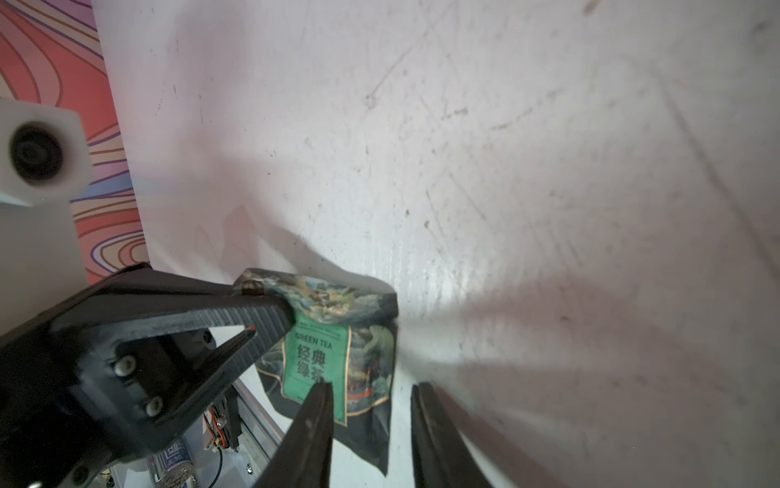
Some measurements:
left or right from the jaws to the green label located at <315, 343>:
left
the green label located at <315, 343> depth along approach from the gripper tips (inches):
1.1
